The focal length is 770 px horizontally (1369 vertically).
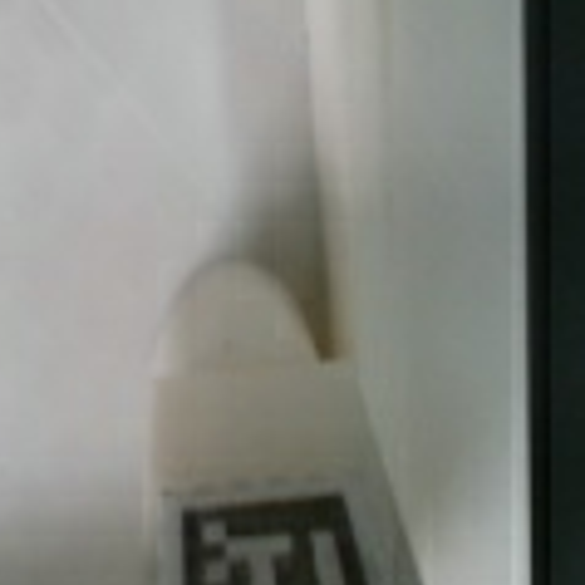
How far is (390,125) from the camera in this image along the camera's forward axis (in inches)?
4.53

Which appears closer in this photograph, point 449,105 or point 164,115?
point 449,105

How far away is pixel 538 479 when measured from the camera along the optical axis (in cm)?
16.2

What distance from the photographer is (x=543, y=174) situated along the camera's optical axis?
0.151 metres

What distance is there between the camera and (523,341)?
12.4 centimetres

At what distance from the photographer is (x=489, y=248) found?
0.120 metres

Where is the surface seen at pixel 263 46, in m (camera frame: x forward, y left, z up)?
(0.137, 0.005, 0.024)

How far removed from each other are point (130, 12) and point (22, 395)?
0.145 ft

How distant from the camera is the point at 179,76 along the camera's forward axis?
0.135 m

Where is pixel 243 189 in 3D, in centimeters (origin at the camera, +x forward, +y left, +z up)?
(14.0, 0.9, 1.0)

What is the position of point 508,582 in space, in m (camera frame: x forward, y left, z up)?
(0.131, -0.036, -0.027)

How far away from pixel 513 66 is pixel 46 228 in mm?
79

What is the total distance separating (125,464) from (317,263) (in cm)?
4.2

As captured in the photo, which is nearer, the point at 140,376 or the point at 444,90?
the point at 444,90

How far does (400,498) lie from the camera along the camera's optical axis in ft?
0.411

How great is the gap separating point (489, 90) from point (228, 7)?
4.5 cm

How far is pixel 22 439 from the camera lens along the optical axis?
141 mm

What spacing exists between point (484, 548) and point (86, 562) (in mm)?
74

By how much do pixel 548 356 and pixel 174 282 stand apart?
7.4 cm

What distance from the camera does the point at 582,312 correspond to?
0.514 feet

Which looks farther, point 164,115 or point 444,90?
point 164,115
